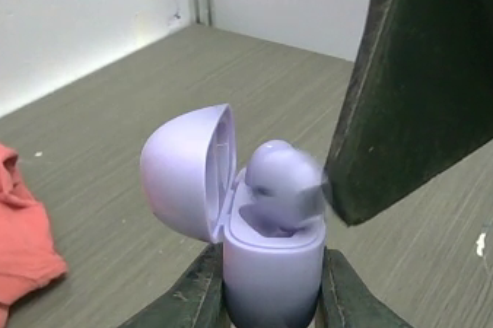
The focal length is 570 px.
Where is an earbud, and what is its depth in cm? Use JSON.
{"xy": [293, 198], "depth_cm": 10.8}
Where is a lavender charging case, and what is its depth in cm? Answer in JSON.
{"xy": [196, 190], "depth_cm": 10.6}
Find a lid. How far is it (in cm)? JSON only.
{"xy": [190, 155], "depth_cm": 10.8}
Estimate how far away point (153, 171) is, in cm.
11.2
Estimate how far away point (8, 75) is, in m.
0.704
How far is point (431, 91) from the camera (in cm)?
12.1
